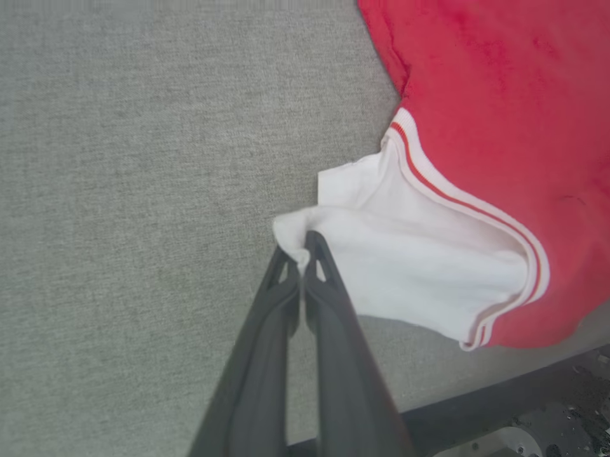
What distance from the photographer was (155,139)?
0.509 feet

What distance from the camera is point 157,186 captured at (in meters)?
0.153

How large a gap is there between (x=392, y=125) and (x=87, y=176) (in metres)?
0.156

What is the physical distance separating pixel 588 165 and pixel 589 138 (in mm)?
19

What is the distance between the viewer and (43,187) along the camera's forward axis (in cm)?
14.7

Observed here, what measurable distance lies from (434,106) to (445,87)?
0.053 ft

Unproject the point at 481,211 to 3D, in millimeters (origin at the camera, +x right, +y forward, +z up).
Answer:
(94, 162, 9)

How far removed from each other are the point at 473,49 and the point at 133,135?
0.671ft

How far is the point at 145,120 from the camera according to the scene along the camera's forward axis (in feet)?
0.511

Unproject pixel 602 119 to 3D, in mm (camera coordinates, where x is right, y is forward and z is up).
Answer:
(199, 191, 73)

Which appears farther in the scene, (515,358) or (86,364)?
(515,358)

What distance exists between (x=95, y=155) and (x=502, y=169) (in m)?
0.219

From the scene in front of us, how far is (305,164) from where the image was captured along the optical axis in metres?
0.165

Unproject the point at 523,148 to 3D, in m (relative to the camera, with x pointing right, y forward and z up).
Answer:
(0.133, 0.180, 0.049)

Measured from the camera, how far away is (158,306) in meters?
0.150

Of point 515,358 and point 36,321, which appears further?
point 515,358

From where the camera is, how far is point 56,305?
0.469 feet

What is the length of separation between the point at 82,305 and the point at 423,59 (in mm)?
222

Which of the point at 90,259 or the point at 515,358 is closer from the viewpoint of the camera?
the point at 90,259

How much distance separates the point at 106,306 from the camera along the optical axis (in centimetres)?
14.6

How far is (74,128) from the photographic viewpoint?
15.1cm
